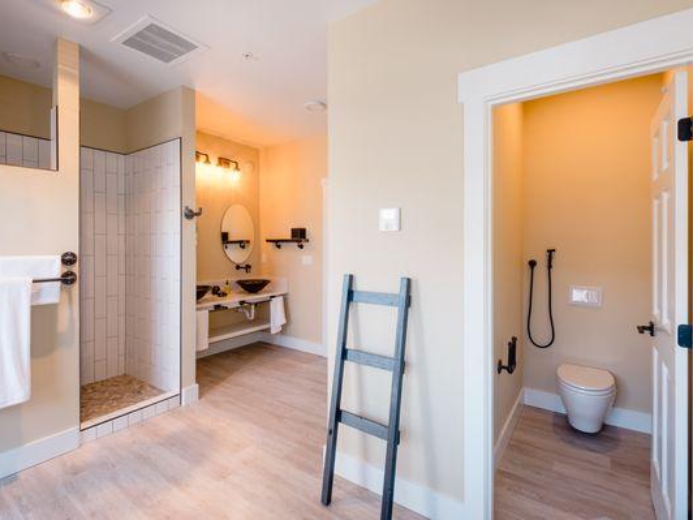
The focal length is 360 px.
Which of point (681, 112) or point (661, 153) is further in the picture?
point (661, 153)

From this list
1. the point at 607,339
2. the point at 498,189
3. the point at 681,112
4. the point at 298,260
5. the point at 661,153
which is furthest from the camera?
the point at 298,260

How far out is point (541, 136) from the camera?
117 inches

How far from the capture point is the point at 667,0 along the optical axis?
4.15ft

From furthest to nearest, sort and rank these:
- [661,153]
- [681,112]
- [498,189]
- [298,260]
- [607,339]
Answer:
[298,260]
[607,339]
[498,189]
[661,153]
[681,112]

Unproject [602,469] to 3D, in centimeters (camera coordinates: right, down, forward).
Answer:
(154, 127, 217)

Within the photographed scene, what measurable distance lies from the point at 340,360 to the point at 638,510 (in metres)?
1.69

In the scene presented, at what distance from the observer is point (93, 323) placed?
3301mm

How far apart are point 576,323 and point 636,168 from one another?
1227 millimetres

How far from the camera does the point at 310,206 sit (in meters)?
4.46

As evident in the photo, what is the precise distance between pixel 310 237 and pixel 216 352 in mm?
1856

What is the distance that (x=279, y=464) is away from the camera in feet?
7.27

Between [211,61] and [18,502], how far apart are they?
115 inches

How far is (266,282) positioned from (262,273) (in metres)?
0.39

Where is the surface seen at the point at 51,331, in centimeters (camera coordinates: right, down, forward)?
(-190, 46, 226)

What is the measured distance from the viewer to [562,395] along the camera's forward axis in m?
2.61

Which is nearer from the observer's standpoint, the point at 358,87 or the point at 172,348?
the point at 358,87

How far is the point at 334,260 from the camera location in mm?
2105

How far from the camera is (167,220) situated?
306 cm

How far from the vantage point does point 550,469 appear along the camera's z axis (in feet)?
7.15

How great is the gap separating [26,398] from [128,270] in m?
1.66

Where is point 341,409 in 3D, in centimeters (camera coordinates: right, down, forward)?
(-3, 85, 202)

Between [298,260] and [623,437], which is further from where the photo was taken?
[298,260]
